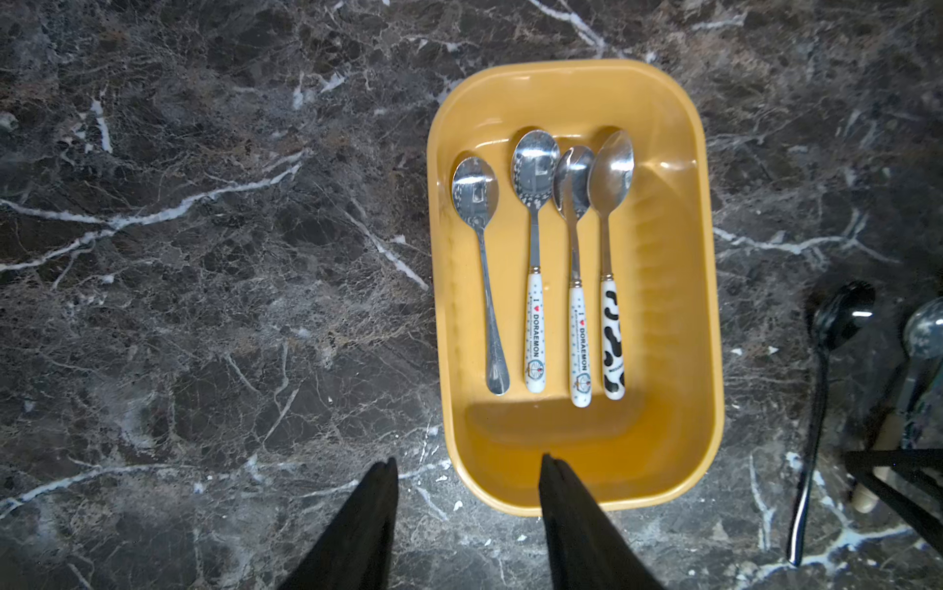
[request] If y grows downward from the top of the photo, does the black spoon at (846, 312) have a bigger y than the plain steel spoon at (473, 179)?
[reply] Yes
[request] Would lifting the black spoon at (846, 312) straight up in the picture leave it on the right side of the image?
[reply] Yes
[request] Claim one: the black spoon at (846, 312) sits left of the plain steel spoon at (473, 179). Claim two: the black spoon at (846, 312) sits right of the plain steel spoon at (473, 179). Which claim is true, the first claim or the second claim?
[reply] The second claim
